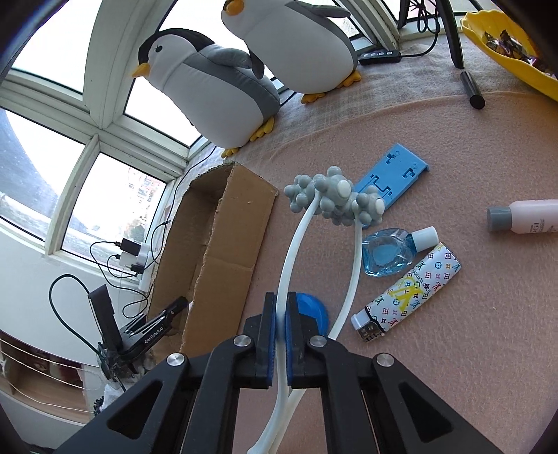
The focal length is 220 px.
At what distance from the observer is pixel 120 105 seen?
0.409 m

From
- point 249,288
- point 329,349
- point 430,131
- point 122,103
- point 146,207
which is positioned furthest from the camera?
point 146,207

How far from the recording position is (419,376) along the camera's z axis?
9.6 cm

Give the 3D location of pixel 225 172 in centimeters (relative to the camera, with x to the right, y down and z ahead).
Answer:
(-6.6, -8.6, 24.6)

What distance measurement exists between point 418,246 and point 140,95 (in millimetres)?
702

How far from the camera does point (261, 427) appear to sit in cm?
15.8

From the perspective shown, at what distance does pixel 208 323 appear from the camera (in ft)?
0.635

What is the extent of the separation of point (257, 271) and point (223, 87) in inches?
11.37

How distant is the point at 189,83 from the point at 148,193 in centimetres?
52.2

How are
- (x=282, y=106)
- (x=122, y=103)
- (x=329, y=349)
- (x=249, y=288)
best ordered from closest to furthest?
(x=329, y=349)
(x=249, y=288)
(x=282, y=106)
(x=122, y=103)

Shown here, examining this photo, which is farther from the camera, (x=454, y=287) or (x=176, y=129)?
(x=176, y=129)

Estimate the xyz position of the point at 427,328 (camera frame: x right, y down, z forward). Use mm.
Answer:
(93, 54, 106)

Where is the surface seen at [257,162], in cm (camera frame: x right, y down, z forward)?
(-3.5, -12.4, 31.8)

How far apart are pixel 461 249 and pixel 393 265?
0.051 m

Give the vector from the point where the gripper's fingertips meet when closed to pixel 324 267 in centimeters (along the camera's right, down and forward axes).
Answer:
(3.6, -1.6, 4.8)

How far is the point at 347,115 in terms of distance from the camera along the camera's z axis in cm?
21.8

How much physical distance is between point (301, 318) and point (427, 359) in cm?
9.1

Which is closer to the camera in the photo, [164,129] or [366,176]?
[366,176]

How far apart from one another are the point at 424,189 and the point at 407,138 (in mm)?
57

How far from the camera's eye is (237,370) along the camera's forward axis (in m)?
0.066

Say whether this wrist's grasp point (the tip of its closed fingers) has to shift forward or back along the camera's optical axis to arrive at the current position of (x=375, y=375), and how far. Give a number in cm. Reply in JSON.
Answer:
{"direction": "back", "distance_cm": 7.0}

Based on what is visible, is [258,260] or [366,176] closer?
[366,176]

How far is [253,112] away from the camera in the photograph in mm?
310

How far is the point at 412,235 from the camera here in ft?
0.399

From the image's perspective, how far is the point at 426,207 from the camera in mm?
130

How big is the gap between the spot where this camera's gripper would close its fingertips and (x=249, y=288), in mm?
111

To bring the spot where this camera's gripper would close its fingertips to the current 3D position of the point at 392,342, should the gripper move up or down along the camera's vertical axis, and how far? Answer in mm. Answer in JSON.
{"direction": "down", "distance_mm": 29}
